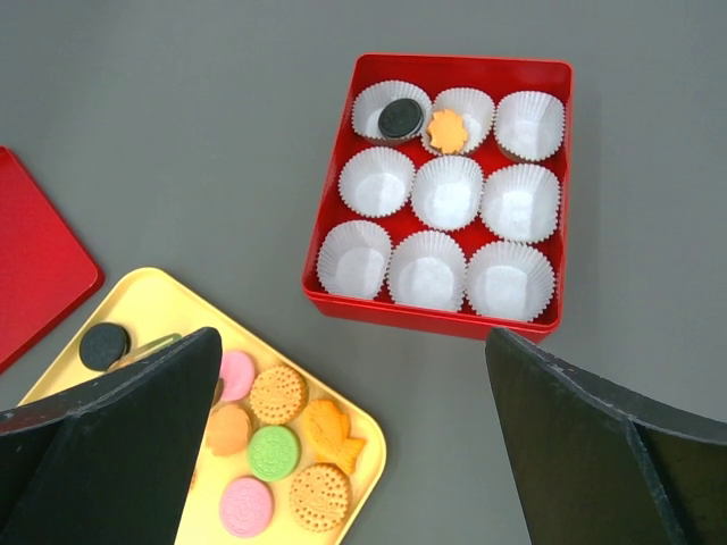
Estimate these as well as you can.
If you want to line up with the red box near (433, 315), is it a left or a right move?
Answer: I'd say right.
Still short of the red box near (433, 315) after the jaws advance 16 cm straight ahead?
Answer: no
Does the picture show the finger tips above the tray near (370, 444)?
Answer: Yes.
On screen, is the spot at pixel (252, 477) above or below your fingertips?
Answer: The spot at pixel (252, 477) appears below the fingertips in the frame.
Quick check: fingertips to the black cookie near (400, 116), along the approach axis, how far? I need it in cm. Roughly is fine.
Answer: 33 cm in the pointing direction.
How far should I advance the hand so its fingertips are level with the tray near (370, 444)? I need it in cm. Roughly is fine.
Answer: It's 5 cm.
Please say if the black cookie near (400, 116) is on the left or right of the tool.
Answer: Right!
